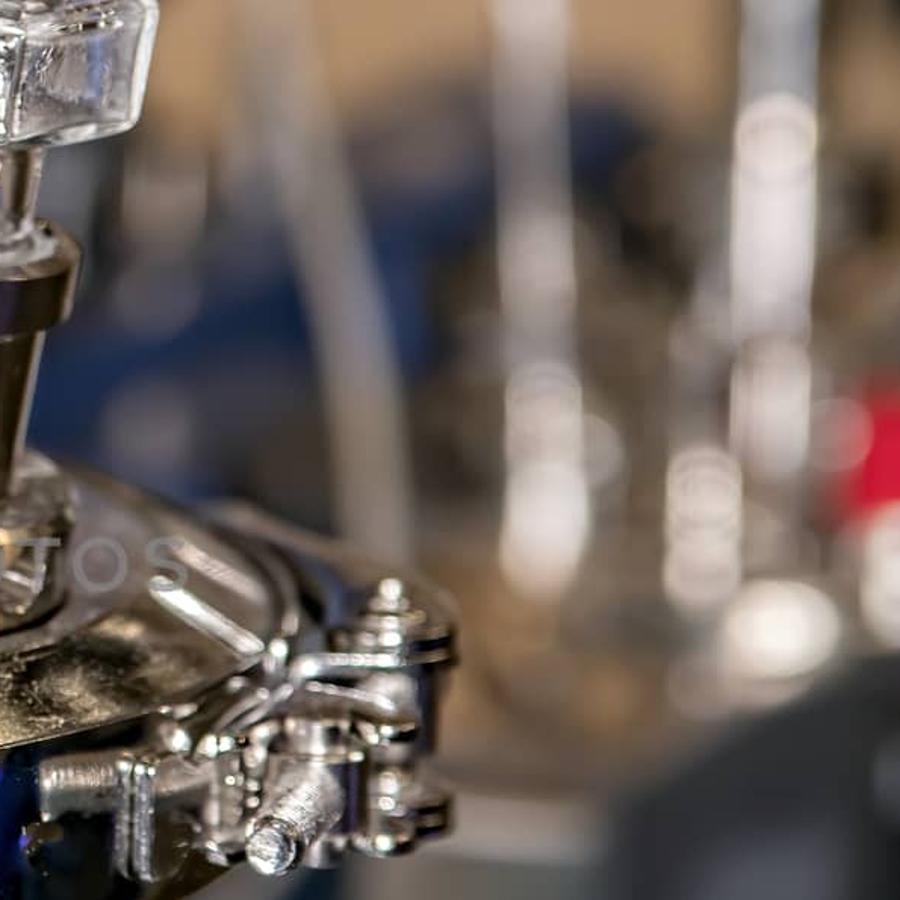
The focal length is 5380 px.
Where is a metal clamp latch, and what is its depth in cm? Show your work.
Position in the image: (285, 749)
Endpoints: (47, 817), (454, 657)
Apparent size = √((454 - 47)² + (817 - 657)²) = 437 px
Real size ≈ 4.0 cm
Depth = focal length · real size / apparent size = 5380 · 4.0 / 437 = 49.2 cm
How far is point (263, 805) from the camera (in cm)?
49.4
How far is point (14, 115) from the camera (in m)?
0.48
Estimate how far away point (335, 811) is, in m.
0.50
